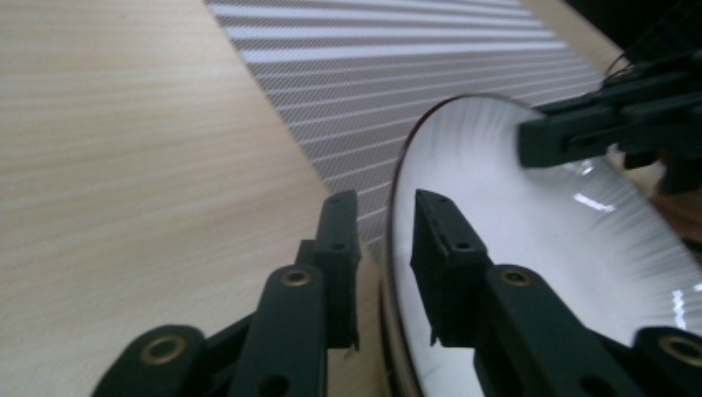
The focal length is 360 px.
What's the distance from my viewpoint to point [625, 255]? Its depth is about 19.1cm.
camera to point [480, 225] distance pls It's about 18.3cm away.
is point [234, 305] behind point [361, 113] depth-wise no
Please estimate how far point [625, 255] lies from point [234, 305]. Just about 19.9cm.
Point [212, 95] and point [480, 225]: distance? Roughly 15.3cm.
